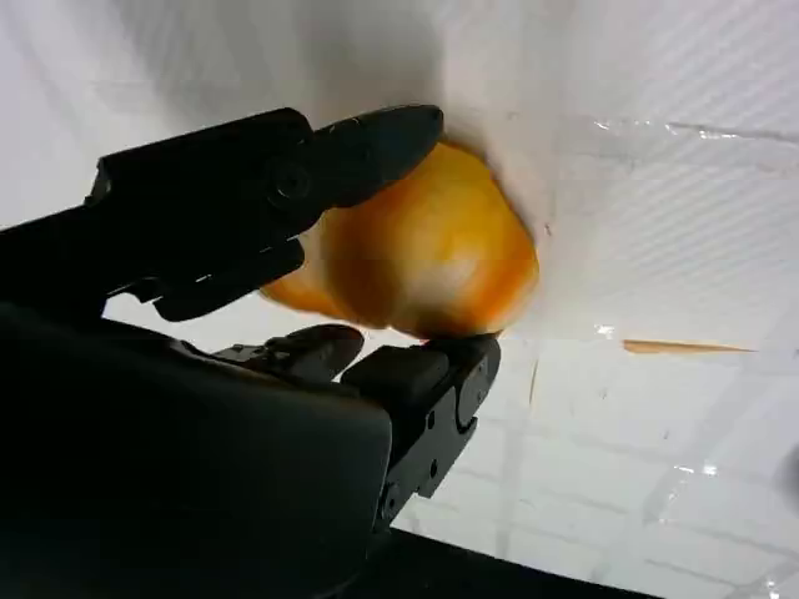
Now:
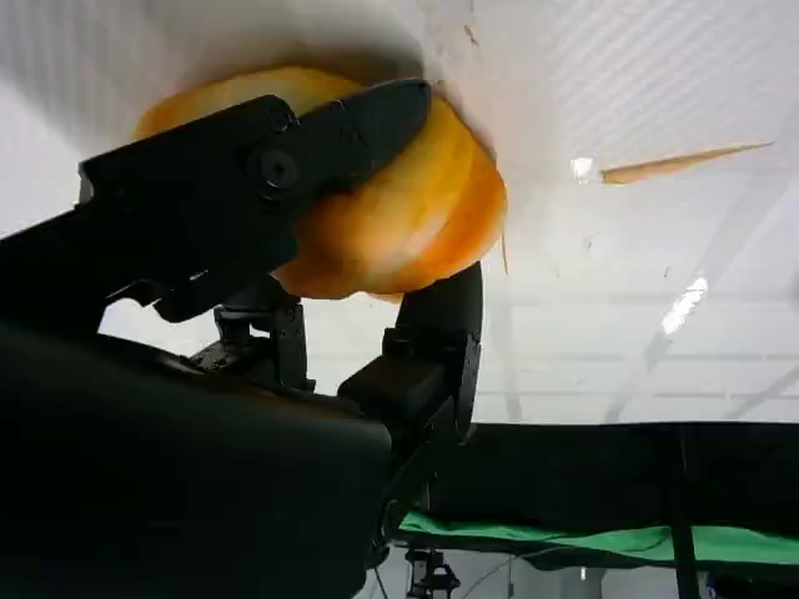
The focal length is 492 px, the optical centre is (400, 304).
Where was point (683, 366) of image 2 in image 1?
[675, 534]
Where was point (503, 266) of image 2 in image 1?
[527, 397]
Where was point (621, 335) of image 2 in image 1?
[619, 486]
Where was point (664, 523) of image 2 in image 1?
out of view
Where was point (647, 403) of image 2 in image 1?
[636, 568]
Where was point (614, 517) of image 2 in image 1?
out of view
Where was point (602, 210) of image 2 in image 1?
[618, 370]
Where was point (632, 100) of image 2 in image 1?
[651, 295]
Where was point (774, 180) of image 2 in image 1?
[758, 379]
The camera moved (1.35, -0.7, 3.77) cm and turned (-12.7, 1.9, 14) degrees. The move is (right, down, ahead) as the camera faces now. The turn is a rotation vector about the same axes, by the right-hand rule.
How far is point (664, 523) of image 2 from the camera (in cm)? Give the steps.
In image 1: out of view, so can't triangulate
Estimated depth: about 62.4 cm
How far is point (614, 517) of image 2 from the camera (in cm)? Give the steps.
In image 1: out of view, so can't triangulate
Estimated depth: about 63.6 cm
